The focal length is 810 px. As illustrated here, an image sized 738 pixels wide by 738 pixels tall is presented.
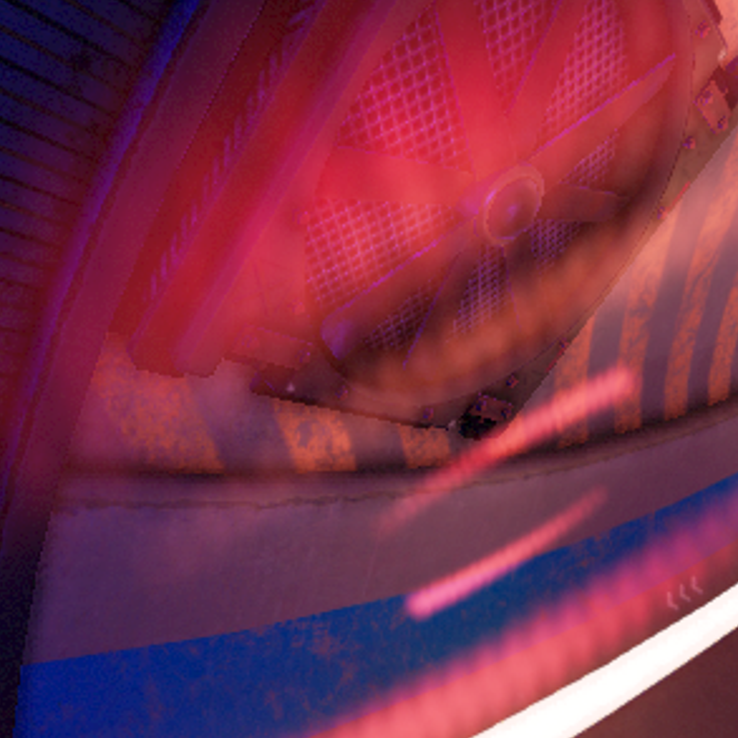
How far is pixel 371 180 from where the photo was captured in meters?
7.94

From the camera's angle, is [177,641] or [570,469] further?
[570,469]

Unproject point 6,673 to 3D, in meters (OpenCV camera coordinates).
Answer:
(-3.05, 2.66, 7.15)

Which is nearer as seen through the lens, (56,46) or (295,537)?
(56,46)

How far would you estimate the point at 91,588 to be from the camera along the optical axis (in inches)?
321

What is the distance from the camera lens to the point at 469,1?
23.7 ft

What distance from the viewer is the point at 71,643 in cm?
809

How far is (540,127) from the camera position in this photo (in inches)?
342

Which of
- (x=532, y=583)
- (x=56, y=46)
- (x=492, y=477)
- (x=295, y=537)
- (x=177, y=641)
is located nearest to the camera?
(x=56, y=46)

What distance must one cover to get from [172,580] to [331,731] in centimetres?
320

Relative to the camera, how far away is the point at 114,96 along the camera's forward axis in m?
6.62

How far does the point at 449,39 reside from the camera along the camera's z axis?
7.22 m

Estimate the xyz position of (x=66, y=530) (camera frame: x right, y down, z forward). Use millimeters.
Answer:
(-2728, 1562, 7874)

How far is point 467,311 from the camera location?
408 inches

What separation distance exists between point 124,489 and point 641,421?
10.9m

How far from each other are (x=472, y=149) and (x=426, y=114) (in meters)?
0.52

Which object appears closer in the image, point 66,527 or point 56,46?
point 56,46

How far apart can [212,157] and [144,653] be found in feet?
16.5

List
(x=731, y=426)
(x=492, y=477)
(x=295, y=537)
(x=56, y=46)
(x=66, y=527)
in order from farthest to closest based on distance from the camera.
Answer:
(x=731, y=426), (x=492, y=477), (x=295, y=537), (x=66, y=527), (x=56, y=46)

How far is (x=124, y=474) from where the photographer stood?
8.65 m

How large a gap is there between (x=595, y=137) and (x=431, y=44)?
229cm

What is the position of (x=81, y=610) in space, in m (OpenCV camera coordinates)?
(-2.73, 2.41, 8.11)

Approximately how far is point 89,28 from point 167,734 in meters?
6.69
